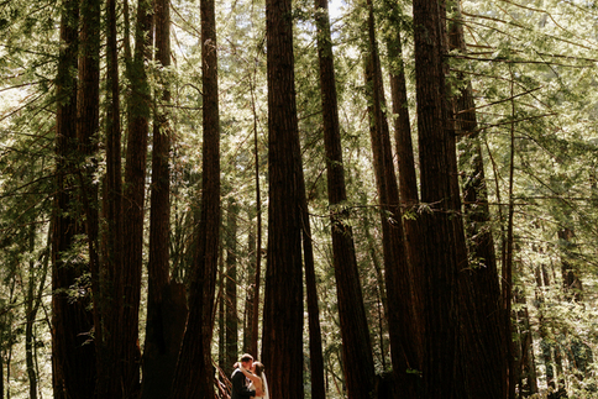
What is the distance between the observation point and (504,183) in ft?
44.8

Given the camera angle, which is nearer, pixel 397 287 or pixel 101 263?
pixel 101 263

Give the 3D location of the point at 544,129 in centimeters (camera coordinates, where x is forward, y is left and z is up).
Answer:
(1105, -496, 141)

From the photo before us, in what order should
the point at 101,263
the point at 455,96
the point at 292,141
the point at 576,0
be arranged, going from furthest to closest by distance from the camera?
the point at 576,0 > the point at 455,96 > the point at 292,141 > the point at 101,263

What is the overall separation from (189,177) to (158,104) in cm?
596

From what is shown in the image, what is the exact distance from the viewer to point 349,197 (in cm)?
1169

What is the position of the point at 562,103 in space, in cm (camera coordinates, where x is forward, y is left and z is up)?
(1459, -700, 254)

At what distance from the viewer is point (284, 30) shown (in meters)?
9.21

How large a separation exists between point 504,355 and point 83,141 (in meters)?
9.46

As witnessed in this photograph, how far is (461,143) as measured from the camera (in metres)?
11.3

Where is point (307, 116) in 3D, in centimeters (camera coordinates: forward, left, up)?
(1105, -14, 175)

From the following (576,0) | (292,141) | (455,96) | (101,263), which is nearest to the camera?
(101,263)

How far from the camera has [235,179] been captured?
43.1ft

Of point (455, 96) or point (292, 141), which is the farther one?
point (455, 96)

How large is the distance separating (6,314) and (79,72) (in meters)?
5.83

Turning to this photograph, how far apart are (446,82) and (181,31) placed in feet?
24.3

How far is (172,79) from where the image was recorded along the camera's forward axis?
967 cm

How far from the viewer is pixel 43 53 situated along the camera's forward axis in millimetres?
7261

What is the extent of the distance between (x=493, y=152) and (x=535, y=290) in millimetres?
4192

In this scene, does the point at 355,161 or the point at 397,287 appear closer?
the point at 397,287

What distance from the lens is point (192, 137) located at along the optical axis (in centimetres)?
1166

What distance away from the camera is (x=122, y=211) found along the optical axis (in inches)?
350

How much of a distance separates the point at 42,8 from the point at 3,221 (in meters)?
4.01
